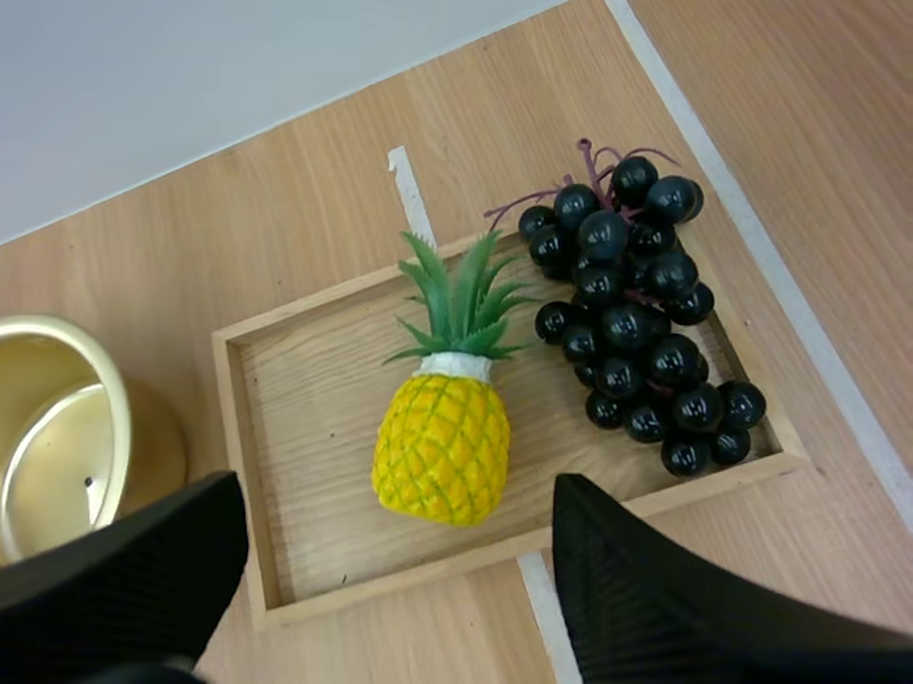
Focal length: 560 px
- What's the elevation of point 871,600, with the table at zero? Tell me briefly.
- Relative to the table, the height of point 871,600 is 0.000 m.
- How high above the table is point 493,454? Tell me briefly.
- Point 493,454 is 0.050 m above the table.
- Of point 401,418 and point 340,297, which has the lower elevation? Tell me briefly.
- The one that's lower is point 340,297.
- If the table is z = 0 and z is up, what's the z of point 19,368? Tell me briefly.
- Relative to the table, the height of point 19,368 is 0.044 m.
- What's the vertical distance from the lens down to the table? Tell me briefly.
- The camera is 0.284 m above the table.
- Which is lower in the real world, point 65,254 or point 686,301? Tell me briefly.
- Of point 65,254 and point 686,301, point 65,254 is lower.
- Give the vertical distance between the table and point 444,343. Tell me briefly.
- Relative to the table, the height of point 444,343 is 0.062 m.
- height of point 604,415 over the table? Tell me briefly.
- Measured up from the table, point 604,415 is at 0.029 m.
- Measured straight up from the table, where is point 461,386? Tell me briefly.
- Point 461,386 is 0.058 m above the table.
